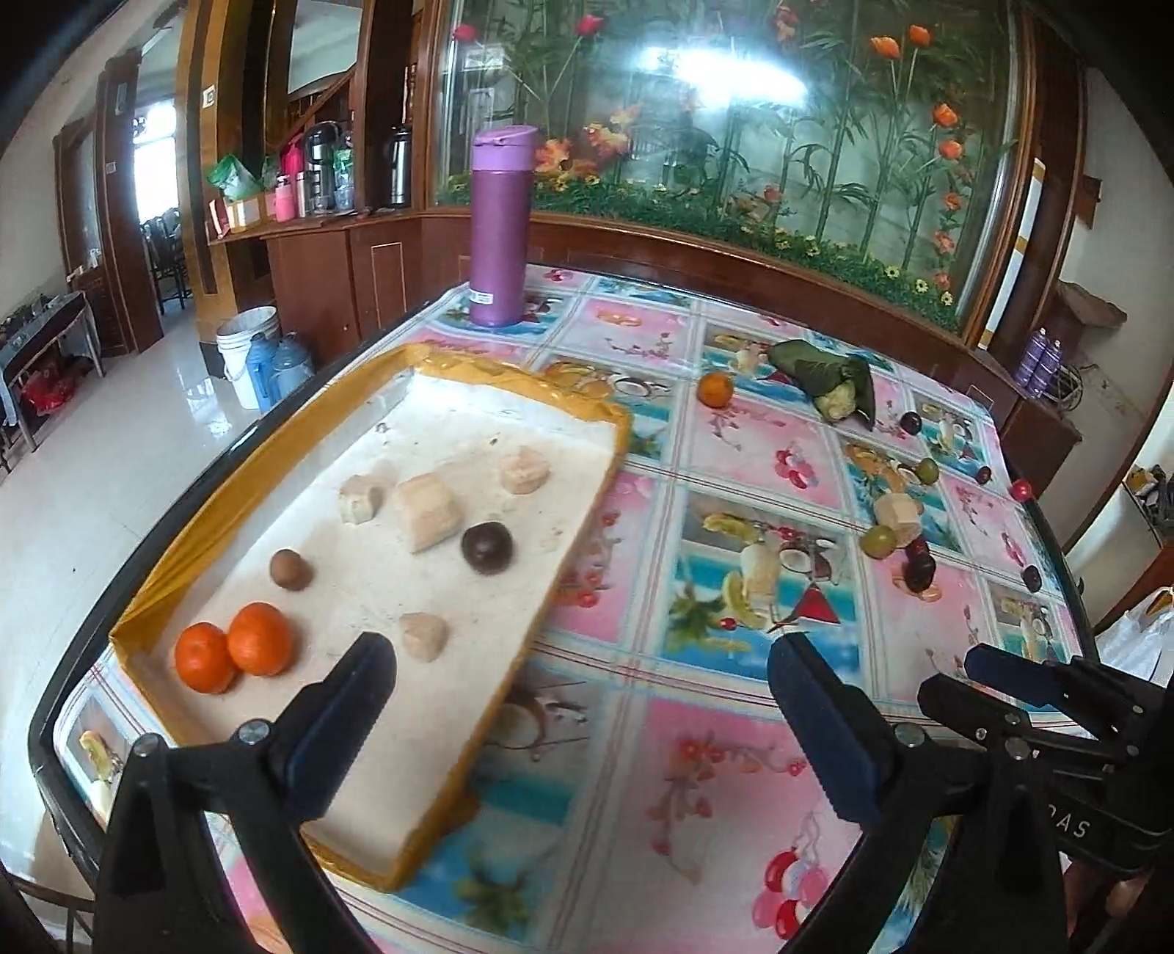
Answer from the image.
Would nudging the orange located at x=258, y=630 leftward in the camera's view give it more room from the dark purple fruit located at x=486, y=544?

yes

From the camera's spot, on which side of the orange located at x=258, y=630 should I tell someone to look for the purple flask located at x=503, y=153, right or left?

right

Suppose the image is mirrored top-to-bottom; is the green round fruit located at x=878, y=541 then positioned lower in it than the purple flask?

no

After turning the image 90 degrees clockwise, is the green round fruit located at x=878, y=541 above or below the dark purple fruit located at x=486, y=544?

below

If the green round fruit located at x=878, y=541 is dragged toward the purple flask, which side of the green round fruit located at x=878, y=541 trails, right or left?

right

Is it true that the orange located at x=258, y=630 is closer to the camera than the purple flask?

yes

